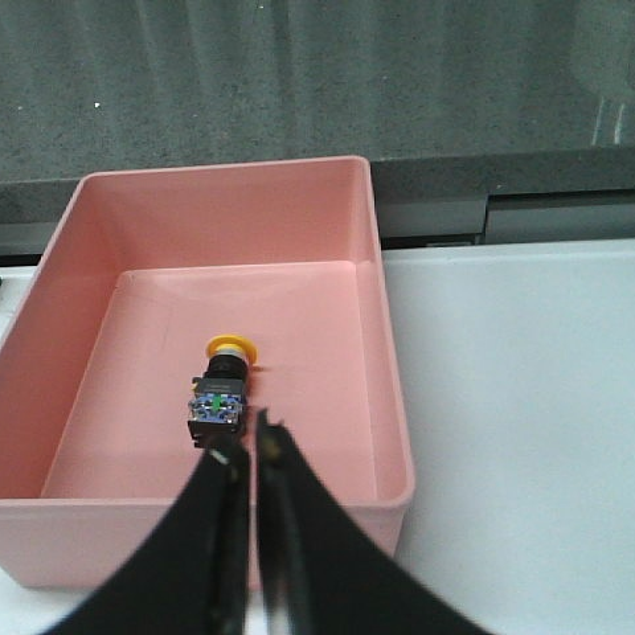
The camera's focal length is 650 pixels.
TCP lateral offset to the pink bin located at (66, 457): left 12 cm
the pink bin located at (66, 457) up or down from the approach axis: down
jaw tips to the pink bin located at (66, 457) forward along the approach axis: 29 cm
